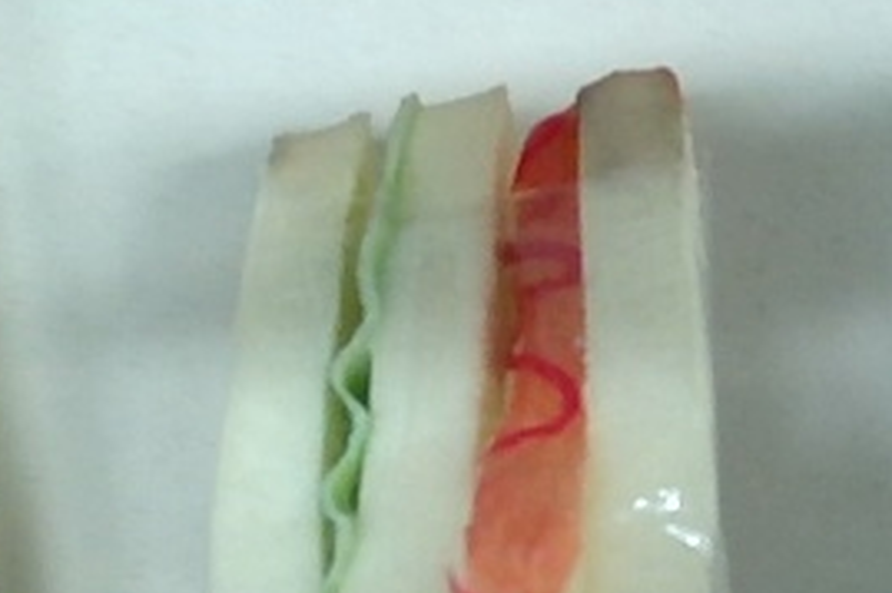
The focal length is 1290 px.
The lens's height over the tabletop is 173 mm.
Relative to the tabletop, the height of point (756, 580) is 0 mm.
